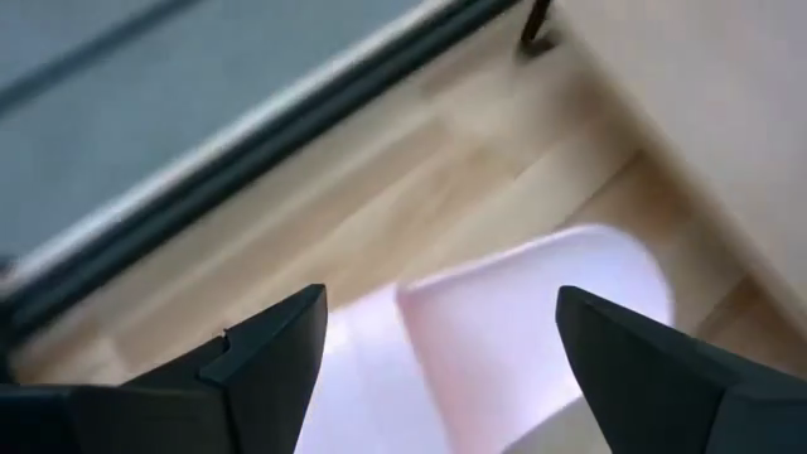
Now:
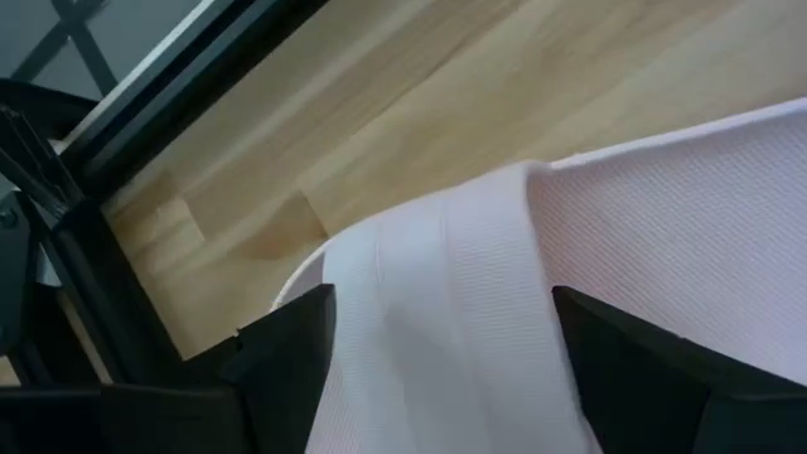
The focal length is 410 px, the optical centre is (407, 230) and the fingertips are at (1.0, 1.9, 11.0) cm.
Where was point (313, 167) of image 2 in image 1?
[238, 302]
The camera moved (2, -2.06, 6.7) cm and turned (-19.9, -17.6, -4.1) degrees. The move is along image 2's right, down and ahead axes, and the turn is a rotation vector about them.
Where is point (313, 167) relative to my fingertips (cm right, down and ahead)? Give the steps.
Match in image 1: (238, 302)
Lens distortion: small
Without the rotation = (238, 302) rotated by (19.9, 17.6, 4.1) degrees = (374, 150)
Shift in x = 374 − 313 = 61 px
Pixels from centre = 374 − 407 = -33 px
Depth = (focal length × move right − pixels from centre × move ahead) / shift = (410 × 2 − (-33) × 6.7) / 61 = (820 − (-221.1)) / 61 = 1041.1 / 61 = 17.1 cm
Right of the camera = (x − centre x) × depth / focal length = (313 − 407) × 17.1 / 410 = -3.9 cm
Down from the camera = (y − centre y) × depth / focal length = (167 − 230) × 17.1 / 410 = -2.6 cm
Offset = (right, down, depth) − fingertips = (-3.9, -2.6, 17.1) − (1.0, 1.9, 11.0) = (-4.9, -4.5, 6.1) cm
Between the fingers? no
